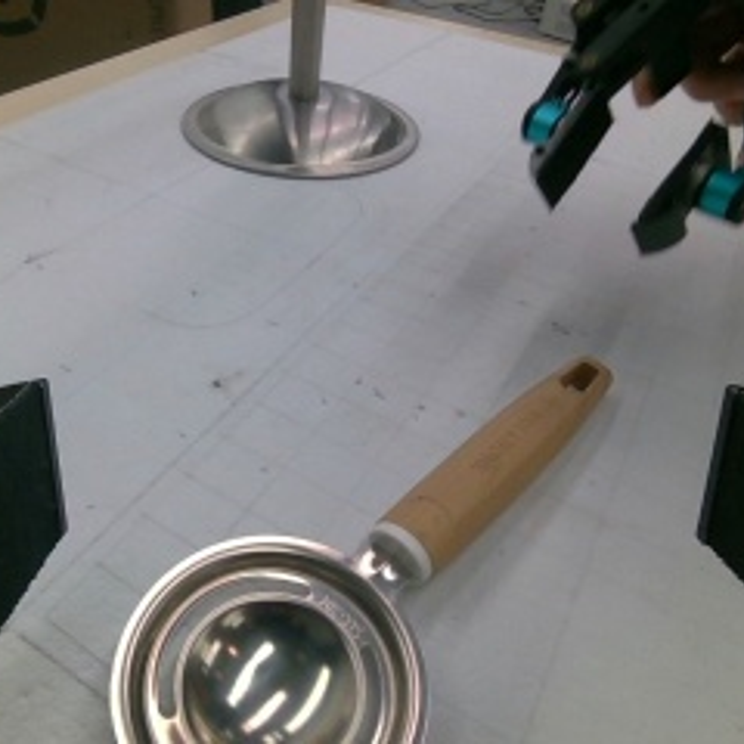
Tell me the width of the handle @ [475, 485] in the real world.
0.021 m

